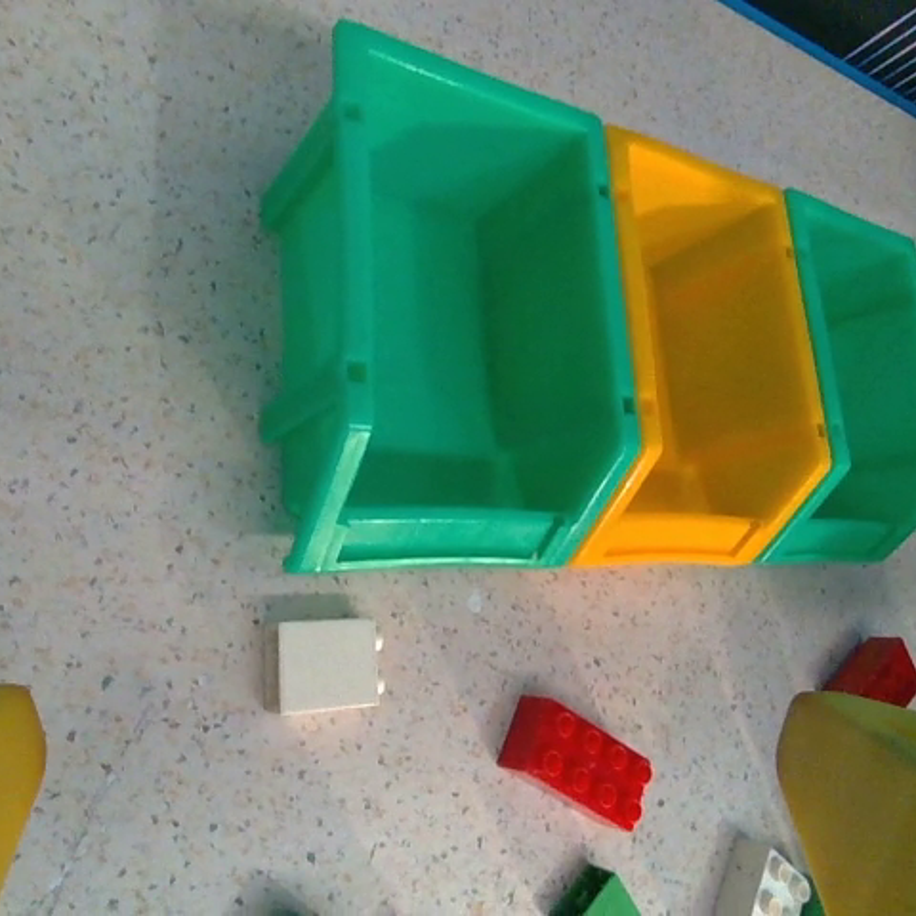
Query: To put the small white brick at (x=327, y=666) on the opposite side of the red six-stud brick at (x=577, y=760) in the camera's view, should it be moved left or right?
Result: right
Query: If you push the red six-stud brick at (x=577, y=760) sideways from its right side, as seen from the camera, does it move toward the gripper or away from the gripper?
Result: toward the gripper
